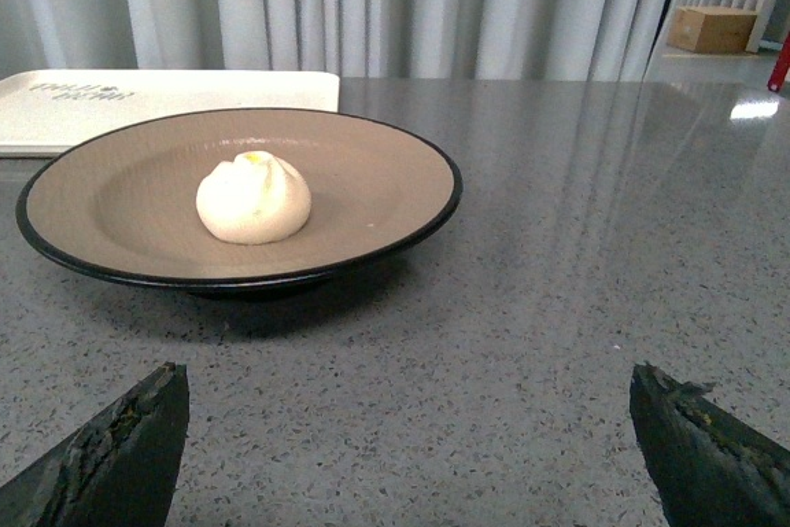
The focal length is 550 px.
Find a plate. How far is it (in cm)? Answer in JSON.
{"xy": [109, 210], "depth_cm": 28.1}
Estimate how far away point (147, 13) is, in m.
0.663
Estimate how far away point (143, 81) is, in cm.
64.1
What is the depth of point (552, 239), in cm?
33.0
